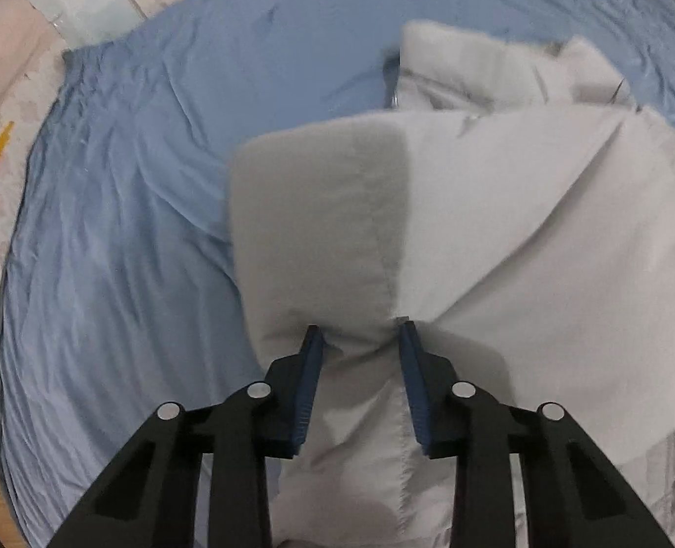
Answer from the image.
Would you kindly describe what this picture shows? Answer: A black gripper is positioned over a pale grey fabric item, possibly a garment, that lies on a wrinkled blue sheet.
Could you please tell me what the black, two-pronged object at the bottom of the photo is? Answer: A gripper
quick check: the blue bed sheet seen at 138,191 or the large pale grey garment seen at 531,241 closer to cam? Answer: the large pale grey garment
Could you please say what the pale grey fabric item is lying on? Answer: A blue sheet of fabric
What is the distance between the camera and the surface at 278,364? Answer: around 95 millimetres
